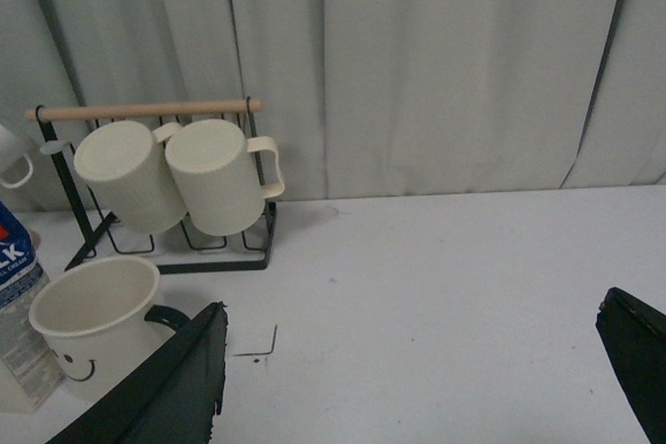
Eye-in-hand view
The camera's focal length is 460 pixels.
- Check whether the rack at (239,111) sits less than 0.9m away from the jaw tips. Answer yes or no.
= Yes.
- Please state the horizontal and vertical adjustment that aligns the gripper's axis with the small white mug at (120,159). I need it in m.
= left: 0.227, down: 0.106
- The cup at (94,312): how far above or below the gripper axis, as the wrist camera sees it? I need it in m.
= down: 0.218
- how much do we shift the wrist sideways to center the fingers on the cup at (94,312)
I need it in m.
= left: 0.242
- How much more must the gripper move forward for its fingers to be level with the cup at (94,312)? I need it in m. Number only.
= 0.225
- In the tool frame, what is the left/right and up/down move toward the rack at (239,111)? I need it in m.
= left: 0.133, down: 0.088
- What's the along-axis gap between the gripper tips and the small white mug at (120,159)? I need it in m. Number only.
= 0.306
